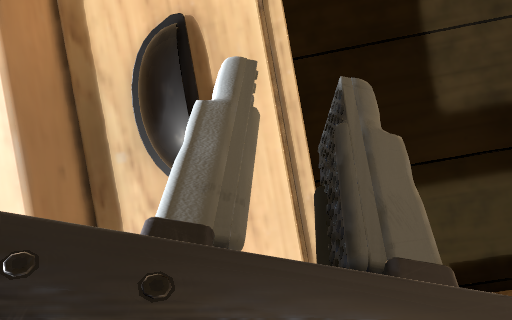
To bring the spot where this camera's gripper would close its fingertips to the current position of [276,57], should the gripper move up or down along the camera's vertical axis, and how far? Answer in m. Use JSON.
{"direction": "up", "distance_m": 0.044}

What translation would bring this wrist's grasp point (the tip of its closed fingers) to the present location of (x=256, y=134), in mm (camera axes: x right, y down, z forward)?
(-11, 11, -38)

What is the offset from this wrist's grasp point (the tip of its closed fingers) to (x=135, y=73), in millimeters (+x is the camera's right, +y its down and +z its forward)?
(-82, -33, 123)

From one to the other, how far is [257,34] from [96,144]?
0.12 metres

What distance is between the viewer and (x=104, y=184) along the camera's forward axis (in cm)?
28.1

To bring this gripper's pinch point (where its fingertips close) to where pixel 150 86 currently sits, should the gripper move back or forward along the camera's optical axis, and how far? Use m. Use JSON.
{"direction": "forward", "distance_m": 0.102}

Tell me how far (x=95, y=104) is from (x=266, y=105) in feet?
0.34

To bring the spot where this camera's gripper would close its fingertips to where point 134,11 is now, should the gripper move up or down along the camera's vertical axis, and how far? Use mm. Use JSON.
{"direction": "up", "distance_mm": 70}

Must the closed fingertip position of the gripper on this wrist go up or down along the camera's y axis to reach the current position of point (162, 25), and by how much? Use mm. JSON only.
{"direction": "up", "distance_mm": 61}

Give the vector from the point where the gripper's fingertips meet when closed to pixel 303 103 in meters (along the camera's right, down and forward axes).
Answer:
(0.074, -0.083, 0.683)

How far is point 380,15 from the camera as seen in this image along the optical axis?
32.20 inches

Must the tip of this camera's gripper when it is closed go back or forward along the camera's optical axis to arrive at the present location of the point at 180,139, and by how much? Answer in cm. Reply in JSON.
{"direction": "forward", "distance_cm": 9.9}

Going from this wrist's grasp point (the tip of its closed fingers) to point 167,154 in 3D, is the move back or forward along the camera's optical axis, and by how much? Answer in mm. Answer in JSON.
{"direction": "forward", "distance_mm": 107}

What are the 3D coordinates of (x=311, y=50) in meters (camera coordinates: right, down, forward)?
(0.098, -0.194, 0.830)

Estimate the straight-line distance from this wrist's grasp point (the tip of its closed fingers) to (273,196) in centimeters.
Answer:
12.5

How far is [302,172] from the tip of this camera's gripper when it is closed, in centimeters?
13.5

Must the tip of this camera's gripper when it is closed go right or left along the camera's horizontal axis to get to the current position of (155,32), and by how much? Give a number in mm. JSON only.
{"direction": "left", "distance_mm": 70}

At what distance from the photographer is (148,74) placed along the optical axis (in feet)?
0.84

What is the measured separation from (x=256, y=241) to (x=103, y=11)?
16.3 centimetres

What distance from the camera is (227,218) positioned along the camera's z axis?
0.09 meters
